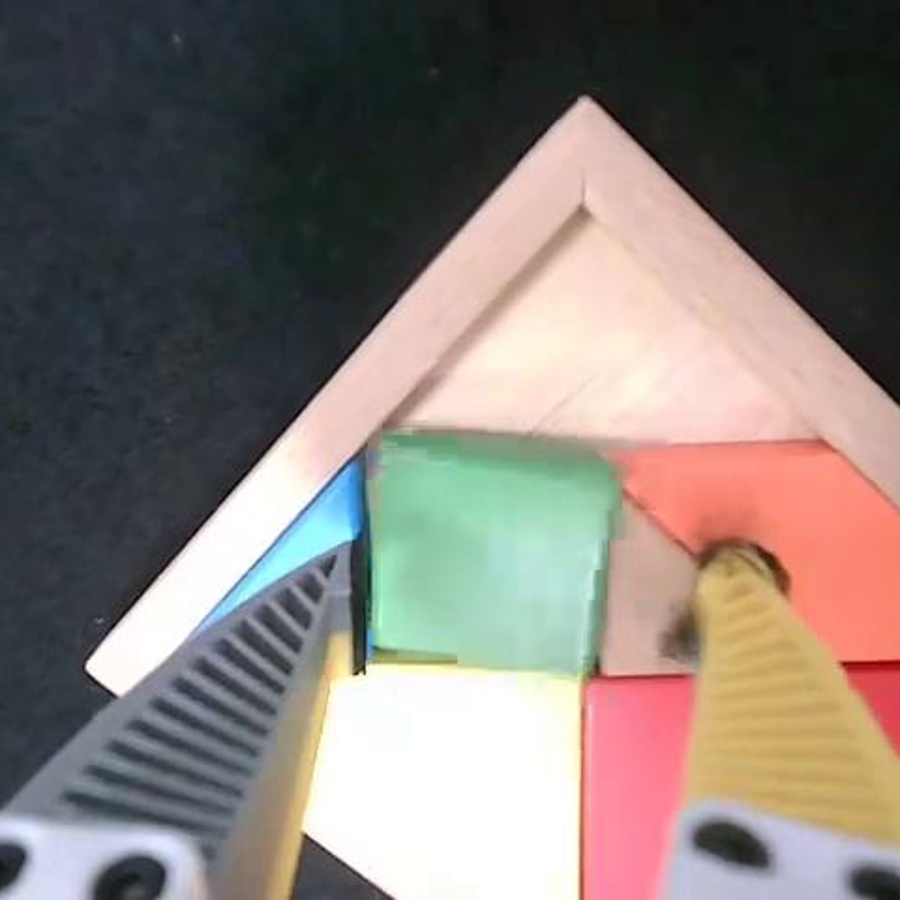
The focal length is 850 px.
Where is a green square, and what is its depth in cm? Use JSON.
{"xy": [484, 552], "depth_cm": 12.8}
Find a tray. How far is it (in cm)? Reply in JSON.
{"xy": [587, 169], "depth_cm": 11.0}
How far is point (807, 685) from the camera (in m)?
0.097
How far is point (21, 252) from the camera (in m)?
0.122
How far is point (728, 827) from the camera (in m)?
0.075
